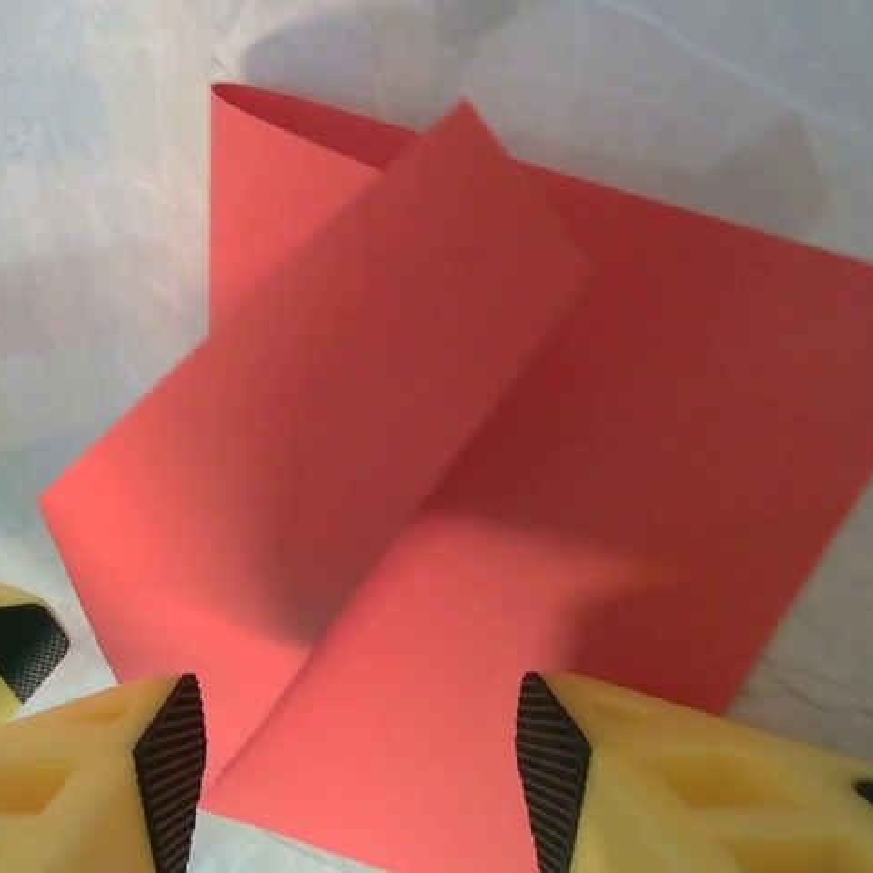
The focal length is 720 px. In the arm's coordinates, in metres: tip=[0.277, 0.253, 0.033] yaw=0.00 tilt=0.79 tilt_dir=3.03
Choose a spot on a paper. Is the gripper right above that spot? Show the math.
Paper: pixel (539, 455)
Spot straight below the gripper: (461, 633)
Offset right in the picture: about 0.010 m
Offset up in the picture: about 0.032 m
Picture right, in the arm's axes = (cos(yaw), sin(yaw)) = (cos(0.00), sin(0.00)) = (1.000, 0.000)
Picture up, in the arm's axes = (-sin(yaw), cos(yaw)) = (0.000, 1.000)
Move = offset right * picture right + offset up * picture up = 0.010 * (1.000, 0.000) + 0.032 * (0.000, 1.000) = (0.010, 0.032) m
New position = tip + move = (0.277, 0.253) + (0.010, 0.032) = (0.287, 0.285) m
Length of the move = sqrt(0.010^2 + 0.032^2) = 0.034 m
Lined up (within 0.02 m)? 0.034 >= 0.02, so no
